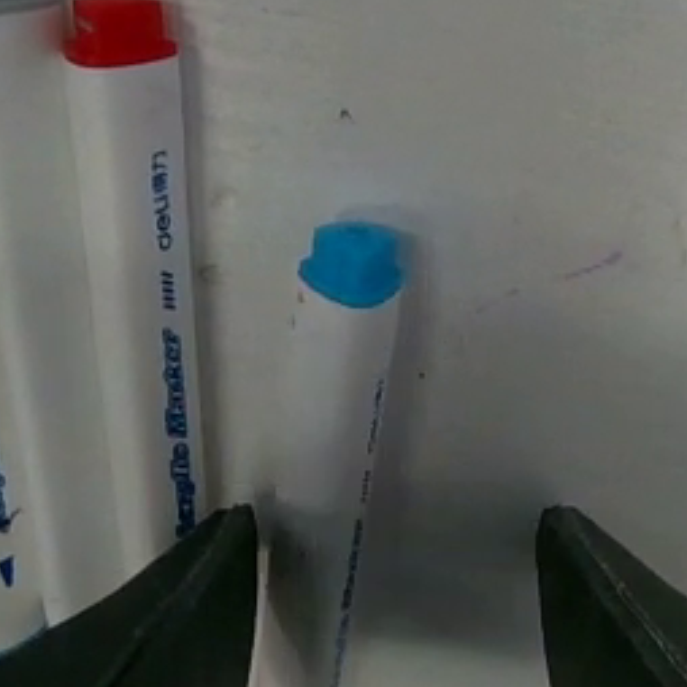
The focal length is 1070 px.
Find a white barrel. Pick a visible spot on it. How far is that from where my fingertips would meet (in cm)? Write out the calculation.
Where the fingertips would meet: at (395, 502), depth ≈ 14.9 cm
White barrel: at (123, 58), depth ≈ 11.8 cm
Ahead = object depth - fingertip depth = 11.8 - 14.9 = -3.1 cm
Right of the fingertips ≈ -3.0 cm
Down from the fingertips ≈ -5.3 cm
Total distance = √(ahead² + right² + down²) = √((-3.1)² + (-3.0)² + (-5.3)²) = 6.8 cm
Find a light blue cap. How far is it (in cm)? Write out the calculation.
Location: (350, 263)
Edge pixels: (301, 265), (401, 265)
Size in pixels = 401 - 301 = 100 px
Real size ≈ 1.2 cm
Distance = focal length × real size / size in pixels = 1070 × 1.2 / 100 = 12.8 cm
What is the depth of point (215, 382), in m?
0.145
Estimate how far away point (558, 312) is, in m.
0.136
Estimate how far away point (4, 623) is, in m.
0.154
